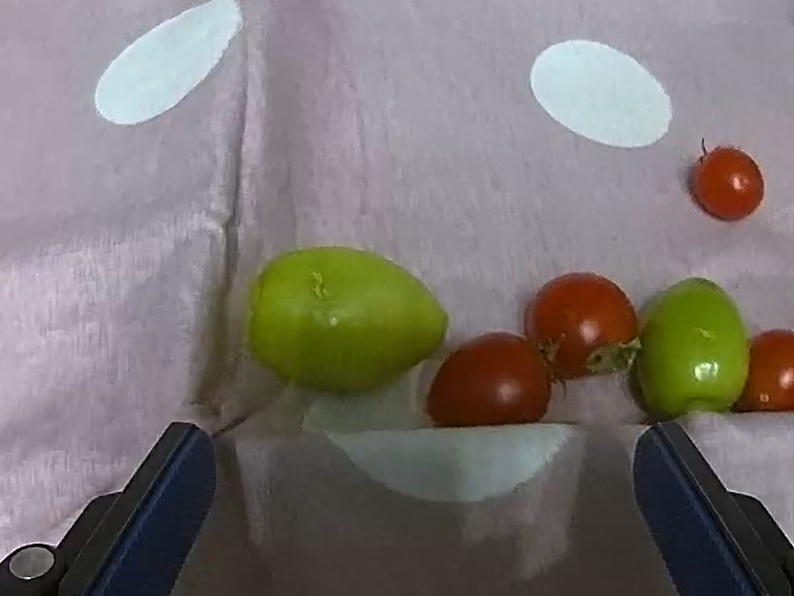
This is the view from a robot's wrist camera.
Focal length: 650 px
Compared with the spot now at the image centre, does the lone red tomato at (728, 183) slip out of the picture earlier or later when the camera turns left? Earlier
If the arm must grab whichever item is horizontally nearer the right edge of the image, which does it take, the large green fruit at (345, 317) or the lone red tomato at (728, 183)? The lone red tomato
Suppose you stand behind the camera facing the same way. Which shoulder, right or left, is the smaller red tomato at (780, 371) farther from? Left
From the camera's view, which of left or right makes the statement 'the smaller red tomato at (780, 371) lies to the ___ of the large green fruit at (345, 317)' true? Right
